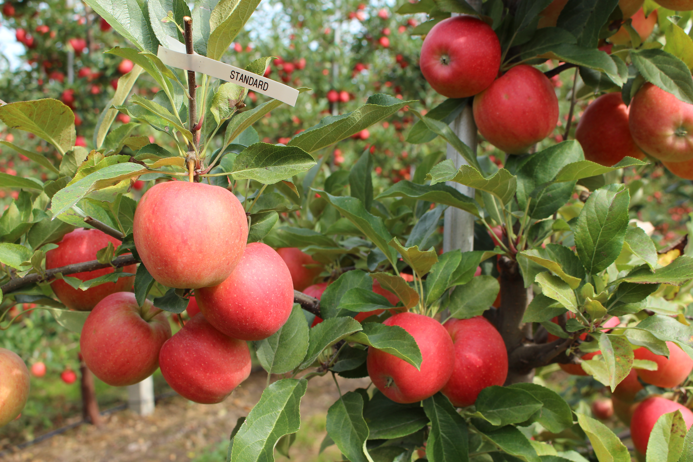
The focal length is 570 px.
[request] 0.1 metres: is the red apple near (189, 233) wider than that? (yes/no)
[reply] no
[request] Let me know the depth of the green leaf near (348, 122). Give it in metres. Digits only.
[reply] 0.41
[request] Can you estimate how far the white plastic label tag near (224, 73) is from the red apple near (189, 233) in metres? Digits only.
[reply] 0.11
[request] To grasp the white plastic label tag, what opening width is needed in metres? Digits only.
[reply] 0.01
